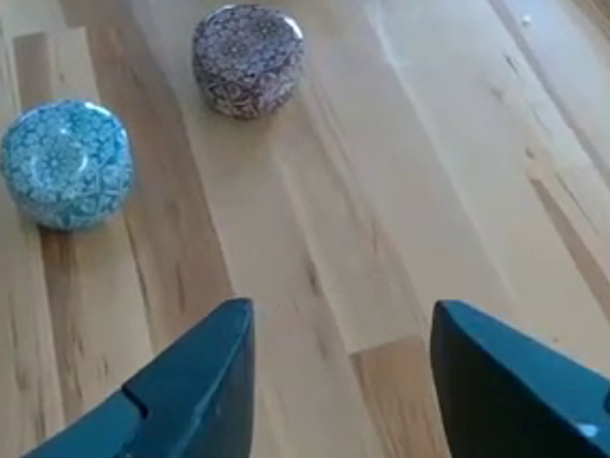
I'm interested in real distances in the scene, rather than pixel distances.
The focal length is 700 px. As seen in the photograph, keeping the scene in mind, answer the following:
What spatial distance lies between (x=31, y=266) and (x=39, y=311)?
1.01 inches

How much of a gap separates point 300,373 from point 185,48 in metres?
0.220

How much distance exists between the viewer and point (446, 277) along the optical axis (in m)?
0.363

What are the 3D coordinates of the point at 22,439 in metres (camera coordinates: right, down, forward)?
(-0.124, 0.092, 0.303)

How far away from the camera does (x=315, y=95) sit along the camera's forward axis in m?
0.417

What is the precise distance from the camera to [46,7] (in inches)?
17.24

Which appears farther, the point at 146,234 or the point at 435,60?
the point at 435,60

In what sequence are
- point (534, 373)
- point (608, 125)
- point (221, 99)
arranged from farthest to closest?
point (608, 125) → point (221, 99) → point (534, 373)

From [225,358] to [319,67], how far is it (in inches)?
14.46

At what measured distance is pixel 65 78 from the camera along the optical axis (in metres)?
0.409

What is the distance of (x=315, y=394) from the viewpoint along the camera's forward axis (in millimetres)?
325

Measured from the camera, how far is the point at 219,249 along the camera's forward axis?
0.359 m

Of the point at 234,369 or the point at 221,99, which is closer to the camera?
the point at 234,369

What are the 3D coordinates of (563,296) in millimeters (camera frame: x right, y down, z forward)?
(134, 35, 363)

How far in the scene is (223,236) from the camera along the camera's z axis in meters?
0.363

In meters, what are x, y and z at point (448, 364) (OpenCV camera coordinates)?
(0.020, 0.019, 0.098)

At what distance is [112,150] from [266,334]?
0.117m

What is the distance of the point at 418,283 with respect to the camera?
359 mm

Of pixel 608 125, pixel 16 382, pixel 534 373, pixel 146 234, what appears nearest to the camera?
pixel 534 373

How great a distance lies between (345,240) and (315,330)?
0.177 feet

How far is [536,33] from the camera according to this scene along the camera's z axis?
0.462 m

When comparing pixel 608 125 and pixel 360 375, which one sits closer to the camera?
pixel 360 375
